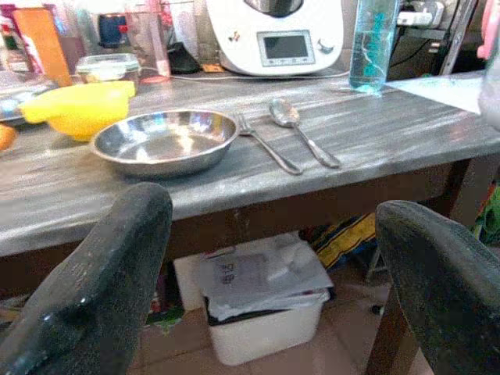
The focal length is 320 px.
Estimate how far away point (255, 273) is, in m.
0.82
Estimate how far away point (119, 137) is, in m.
0.37
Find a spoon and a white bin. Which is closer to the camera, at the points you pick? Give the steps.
Spoon: at (285, 115), depth ≈ 45.3 cm
White bin: at (242, 341), depth ≈ 82.3 cm
Comparison: 45.3 < 82.3
Closer to the camera: spoon
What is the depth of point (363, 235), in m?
0.89
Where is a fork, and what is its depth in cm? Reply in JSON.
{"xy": [247, 130], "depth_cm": 42.9}
